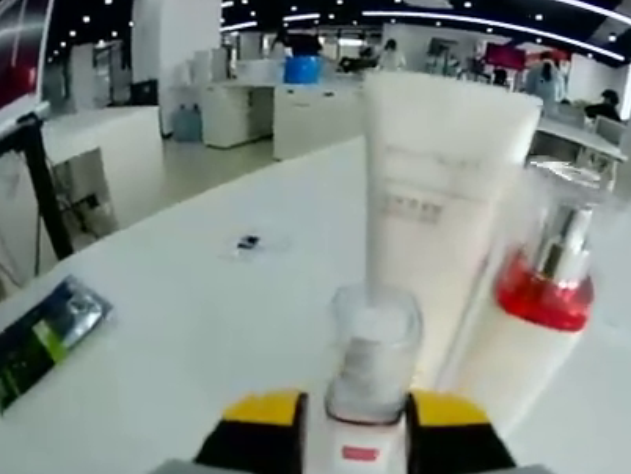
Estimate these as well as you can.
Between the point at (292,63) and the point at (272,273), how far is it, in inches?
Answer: 113.2
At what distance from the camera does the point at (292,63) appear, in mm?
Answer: 2692
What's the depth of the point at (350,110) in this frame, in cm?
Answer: 253.8
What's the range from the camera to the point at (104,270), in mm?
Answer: 314
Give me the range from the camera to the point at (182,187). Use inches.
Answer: 103.1
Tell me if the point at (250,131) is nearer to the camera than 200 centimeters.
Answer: No
